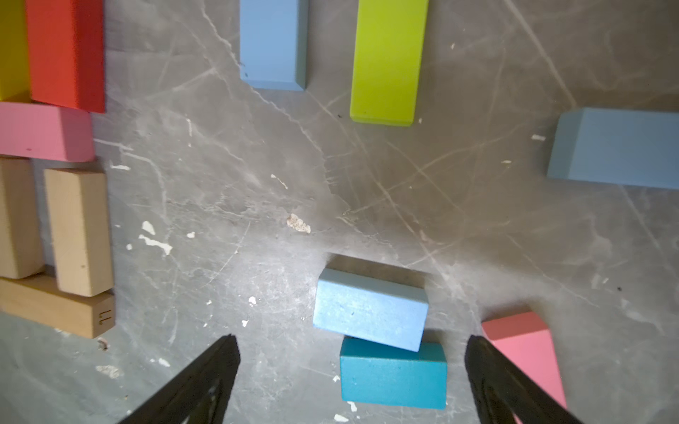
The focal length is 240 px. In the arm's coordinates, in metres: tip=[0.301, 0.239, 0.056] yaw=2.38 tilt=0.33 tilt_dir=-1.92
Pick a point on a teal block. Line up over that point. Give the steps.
Teal block: pixel (387, 376)
Where the gripper would land: (357, 301)
Gap right in the image ≈ 0.018 m
Gap up in the image ≈ -0.042 m
Image right, in the arm's axes = (cos(yaw), sin(yaw)) = (cos(2.38), sin(2.38)) = (-0.724, 0.690)
Image up, in the arm's axes = (-sin(yaw), cos(yaw)) = (-0.690, -0.724)
Move = gap right × image right + gap up × image up = 0.018 × (-0.724, 0.690) + (-0.042) × (-0.690, -0.724) = (0.016, 0.043) m
New position = tip + move = (0.301, 0.239) + (0.016, 0.043) = (0.317, 0.282) m
Distance to move = √(0.016² + 0.043²) = 0.046 m
Already lined up (within 0.02 m)? 0.046 ≥ 0.02, so no
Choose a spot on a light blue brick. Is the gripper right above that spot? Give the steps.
Light blue brick: pixel (366, 308)
Where the gripper would land: (357, 301)
Gap right in the image ≈ 0.006 m
Gap up in the image ≈ -0.003 m
Image right, in the arm's axes = (cos(yaw), sin(yaw)) = (cos(2.38), sin(2.38)) = (-0.724, 0.690)
Image up, in the arm's axes = (-sin(yaw), cos(yaw)) = (-0.690, -0.724)
Move = gap right × image right + gap up × image up = 0.006 × (-0.724, 0.690) + (-0.003) × (-0.690, -0.724) = (-0.002, 0.006) m
New position = tip + move = (0.301, 0.239) + (-0.002, 0.006) = (0.299, 0.245) m
Distance to move = √((-0.002)² + 0.006²) = 0.006 m
Lined up (within 0.02 m)? 0.006 < 0.02, so yes
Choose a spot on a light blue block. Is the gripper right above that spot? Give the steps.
Light blue block: pixel (614, 146)
Where the gripper would land: (357, 301)
Gap right in the image ≈ 0.111 m
Gap up in the image ≈ 0.076 m
Image right, in the arm's axes = (cos(yaw), sin(yaw)) = (cos(2.38), sin(2.38)) = (-0.724, 0.690)
Image up, in the arm's axes = (-sin(yaw), cos(yaw)) = (-0.690, -0.724)
Move = gap right × image right + gap up × image up = 0.111 × (-0.724, 0.690) + 0.076 × (-0.690, -0.724) = (-0.133, 0.022) m
New position = tip + move = (0.301, 0.239) + (-0.133, 0.022) = (0.168, 0.261) m
Distance to move = √((-0.133)² + 0.022²) = 0.135 m
Lined up (within 0.02 m)? 0.135 ≥ 0.02, so no
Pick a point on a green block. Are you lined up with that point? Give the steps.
Green block: pixel (392, 21)
Where the gripper would land: (357, 301)
Gap right in the image ≈ 0.015 m
Gap up in the image ≈ 0.128 m
Image right, in the arm's axes = (cos(yaw), sin(yaw)) = (cos(2.38), sin(2.38)) = (-0.724, 0.690)
Image up, in the arm's axes = (-sin(yaw), cos(yaw)) = (-0.690, -0.724)
Move = gap right × image right + gap up × image up = 0.015 × (-0.724, 0.690) + 0.128 × (-0.690, -0.724) = (-0.099, -0.082) m
New position = tip + move = (0.301, 0.239) + (-0.099, -0.082) = (0.202, 0.157) m
Distance to move = √((-0.099)² + (-0.082)²) = 0.129 m
Lined up (within 0.02 m)? 0.129 ≥ 0.02, so no
